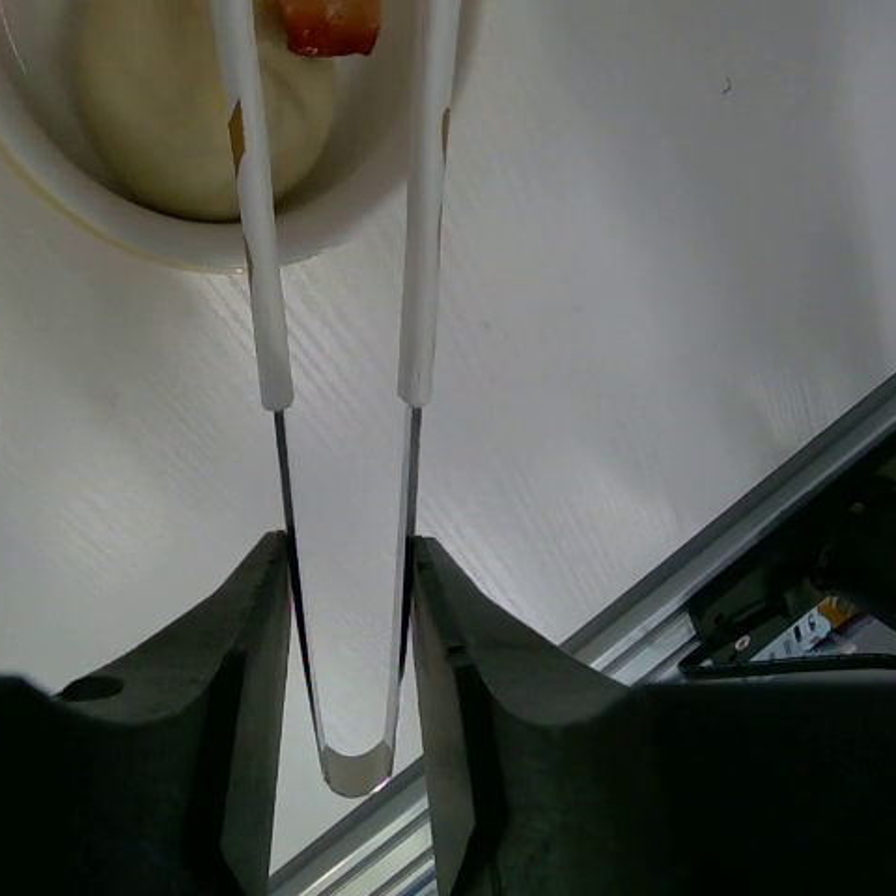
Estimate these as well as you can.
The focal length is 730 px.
In which lateral direction, left or right, does the white dish @ (28, 56) sit relative to the gripper?
Left.

What is the remaining forward travel for the fingers to reach the white dish @ (28, 56)? Don't use digits.
Nine centimetres.

